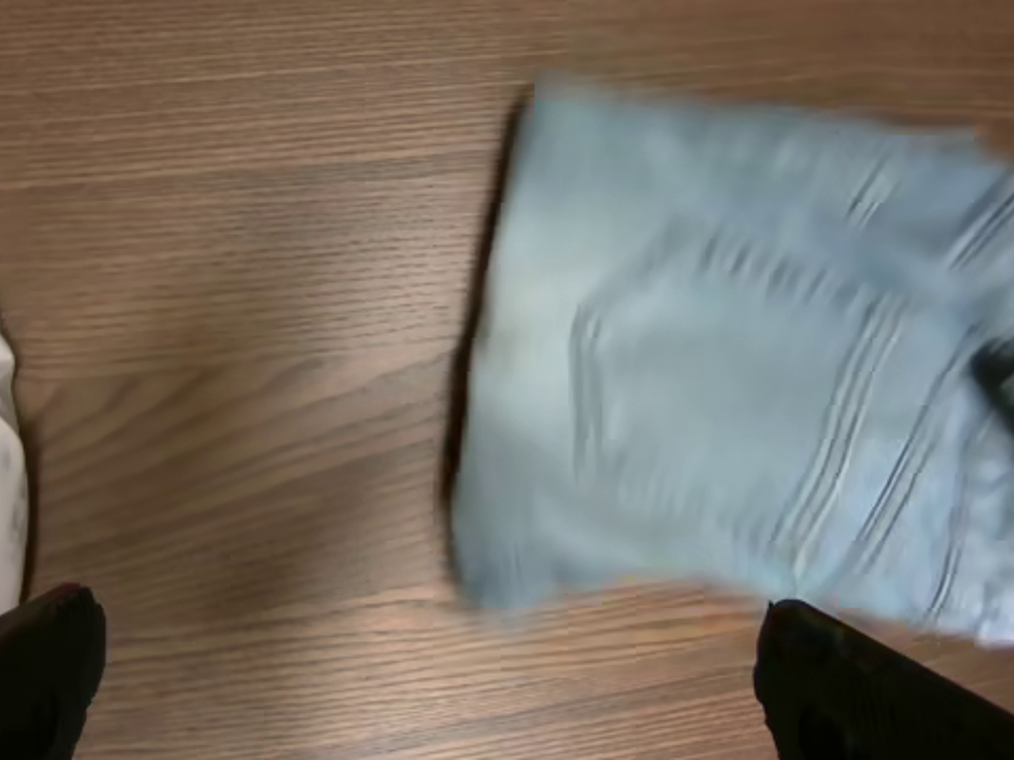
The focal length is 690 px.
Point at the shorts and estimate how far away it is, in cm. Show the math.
Pixel: (750, 402)
Opposite edges: (463, 336), (985, 403)
Size in pixels = √((985 − 463)² + (403 − 336)²) = 526 px
Actual size ≈ 27.5 cm
Depth = focal length × actual size ÷ size in pixels = 690 × 27.5 ÷ 526 = 36.1 cm
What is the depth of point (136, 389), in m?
0.318
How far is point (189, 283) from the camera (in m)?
0.320
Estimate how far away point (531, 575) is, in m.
0.344
